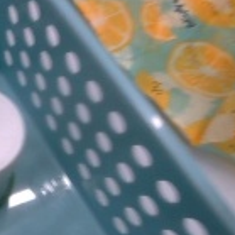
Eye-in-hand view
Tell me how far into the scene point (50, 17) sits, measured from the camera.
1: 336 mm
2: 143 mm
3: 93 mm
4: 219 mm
2
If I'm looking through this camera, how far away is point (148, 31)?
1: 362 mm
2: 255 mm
2
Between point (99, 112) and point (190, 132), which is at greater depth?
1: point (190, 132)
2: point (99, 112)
1
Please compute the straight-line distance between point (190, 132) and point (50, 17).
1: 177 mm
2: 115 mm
2
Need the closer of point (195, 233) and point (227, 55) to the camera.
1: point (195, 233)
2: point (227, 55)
1
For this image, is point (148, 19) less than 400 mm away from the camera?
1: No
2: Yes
2
